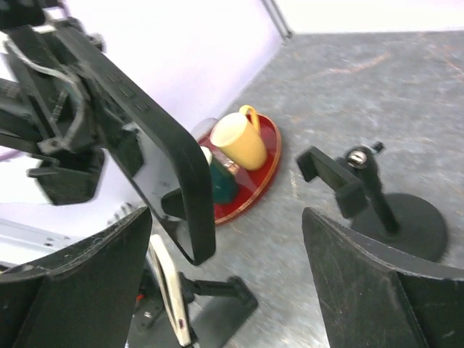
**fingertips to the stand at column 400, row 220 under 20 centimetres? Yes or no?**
no

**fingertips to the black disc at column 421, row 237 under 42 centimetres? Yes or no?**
yes

